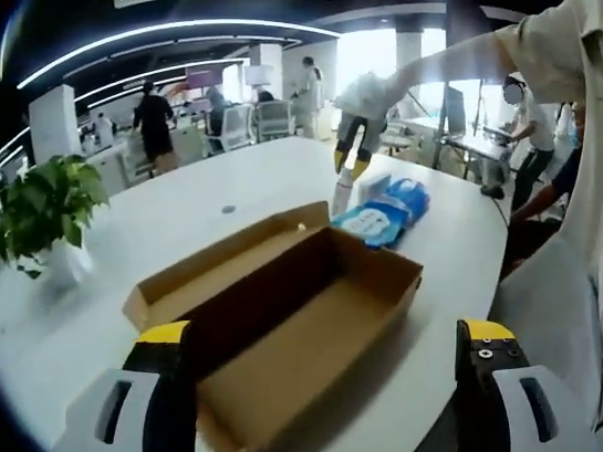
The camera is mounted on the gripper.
**Question:** closest to cam between point (437, 318) and point (332, 288)? Answer in a sentence.
**Answer:** It's point (437, 318).

**Question:** closest to cam between point (320, 35) and point (498, 232)? Answer in a sentence.
**Answer:** It's point (498, 232).

**Question:** closest to cam between point (478, 286) and point (290, 175)? Answer in a sentence.
**Answer:** It's point (478, 286).

**Question:** what depth is point (425, 219) at
Tell me briefly.
**Answer:** 19.6 inches or so.

**Question:** Estimate how far point (498, 232) lies from point (478, 286) in the physical scene. Tell me briefly.
**Answer:** Approximately 9.0 inches.

**Question:** How far do you reckon point (425, 219) is from point (332, 288)? Tell me briefly.
**Answer:** approx 12.2 inches

